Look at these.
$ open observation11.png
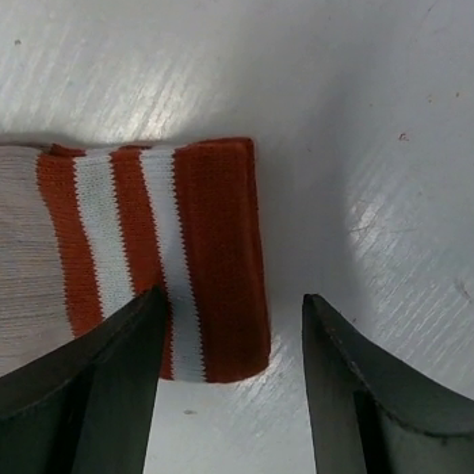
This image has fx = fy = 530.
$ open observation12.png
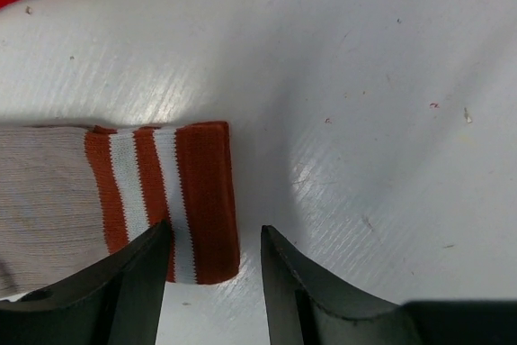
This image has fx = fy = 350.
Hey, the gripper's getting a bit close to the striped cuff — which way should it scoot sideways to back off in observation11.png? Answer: right
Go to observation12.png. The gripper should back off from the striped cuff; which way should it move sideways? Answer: right
